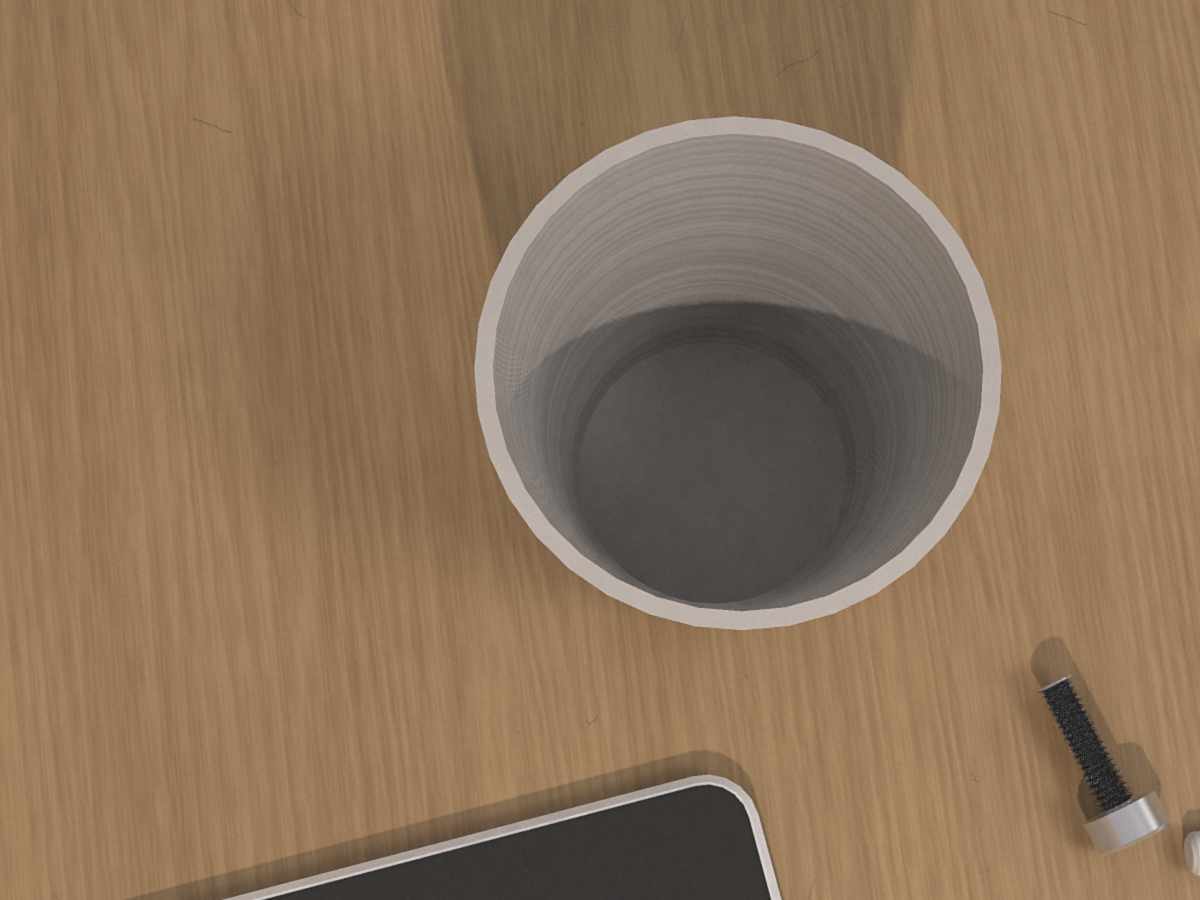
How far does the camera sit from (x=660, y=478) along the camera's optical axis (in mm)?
453

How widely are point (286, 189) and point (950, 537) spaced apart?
155mm

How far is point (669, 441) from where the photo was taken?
1.491 ft

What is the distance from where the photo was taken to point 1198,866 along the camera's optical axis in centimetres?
43.5

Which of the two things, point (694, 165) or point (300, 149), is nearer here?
point (694, 165)

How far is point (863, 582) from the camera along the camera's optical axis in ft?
1.17

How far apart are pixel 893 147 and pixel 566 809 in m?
0.15

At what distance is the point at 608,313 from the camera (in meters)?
0.42

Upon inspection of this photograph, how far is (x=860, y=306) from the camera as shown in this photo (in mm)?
412

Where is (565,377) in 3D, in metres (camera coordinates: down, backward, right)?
(-0.014, -0.424, -0.007)

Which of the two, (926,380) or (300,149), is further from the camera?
(300,149)

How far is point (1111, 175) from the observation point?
1.540 feet

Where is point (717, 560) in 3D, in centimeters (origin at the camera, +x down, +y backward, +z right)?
(2.2, -45.0, 2.4)

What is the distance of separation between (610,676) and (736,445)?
0.05m

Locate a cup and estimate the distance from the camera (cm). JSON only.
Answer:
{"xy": [738, 373], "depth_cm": 45.7}

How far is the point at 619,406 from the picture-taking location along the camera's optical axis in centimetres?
45.6

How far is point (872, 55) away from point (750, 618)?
165 millimetres

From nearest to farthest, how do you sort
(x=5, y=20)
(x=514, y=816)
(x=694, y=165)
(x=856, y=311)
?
(x=694, y=165), (x=856, y=311), (x=514, y=816), (x=5, y=20)
